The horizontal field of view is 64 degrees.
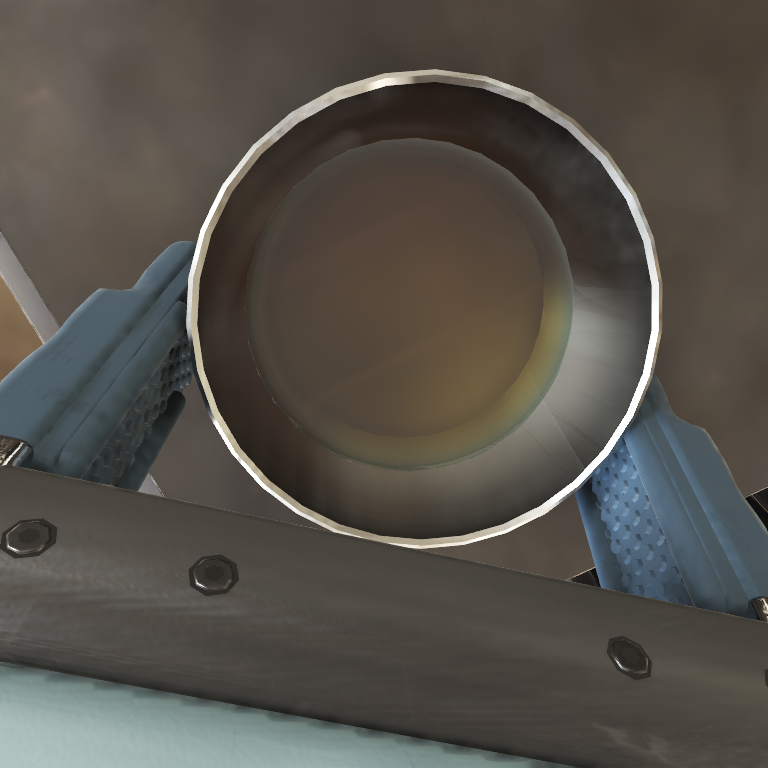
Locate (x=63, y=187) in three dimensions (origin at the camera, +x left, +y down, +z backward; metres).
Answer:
(0.091, -0.056, -0.174)

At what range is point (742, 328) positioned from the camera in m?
0.189

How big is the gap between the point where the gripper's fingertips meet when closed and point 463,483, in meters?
0.037

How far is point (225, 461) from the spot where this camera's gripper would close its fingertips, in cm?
7.5

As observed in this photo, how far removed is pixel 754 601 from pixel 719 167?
0.140 metres

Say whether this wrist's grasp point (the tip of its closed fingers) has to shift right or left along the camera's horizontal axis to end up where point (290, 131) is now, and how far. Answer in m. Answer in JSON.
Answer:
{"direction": "left", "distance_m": 0.021}

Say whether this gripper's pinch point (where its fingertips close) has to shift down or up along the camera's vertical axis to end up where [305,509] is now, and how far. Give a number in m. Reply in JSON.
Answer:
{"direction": "down", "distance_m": 0.035}

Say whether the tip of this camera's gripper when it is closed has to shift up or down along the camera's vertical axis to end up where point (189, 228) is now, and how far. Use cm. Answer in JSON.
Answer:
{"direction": "up", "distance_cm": 3.5}

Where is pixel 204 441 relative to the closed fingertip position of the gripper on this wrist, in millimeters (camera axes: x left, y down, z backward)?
(60, 28, -37)

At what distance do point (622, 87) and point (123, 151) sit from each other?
0.468 ft

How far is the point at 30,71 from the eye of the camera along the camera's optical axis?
168 mm

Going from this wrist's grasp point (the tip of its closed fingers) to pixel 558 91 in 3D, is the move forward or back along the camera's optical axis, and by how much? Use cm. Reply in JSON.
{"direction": "forward", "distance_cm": 2.0}

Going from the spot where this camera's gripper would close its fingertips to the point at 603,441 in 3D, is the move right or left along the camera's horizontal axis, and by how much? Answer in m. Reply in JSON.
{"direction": "right", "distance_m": 0.039}

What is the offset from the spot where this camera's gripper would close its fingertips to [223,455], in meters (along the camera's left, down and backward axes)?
(0.055, 0.032, -0.038)

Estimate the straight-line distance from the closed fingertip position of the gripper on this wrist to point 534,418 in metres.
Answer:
0.038

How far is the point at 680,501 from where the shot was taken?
0.104 m

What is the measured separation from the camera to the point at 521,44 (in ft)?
0.560

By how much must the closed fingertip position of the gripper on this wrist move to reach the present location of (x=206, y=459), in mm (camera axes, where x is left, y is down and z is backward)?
(60, 34, -38)

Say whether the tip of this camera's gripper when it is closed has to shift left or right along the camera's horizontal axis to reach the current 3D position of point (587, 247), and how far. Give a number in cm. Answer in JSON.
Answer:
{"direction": "right", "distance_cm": 4.1}

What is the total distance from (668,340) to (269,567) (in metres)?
0.164
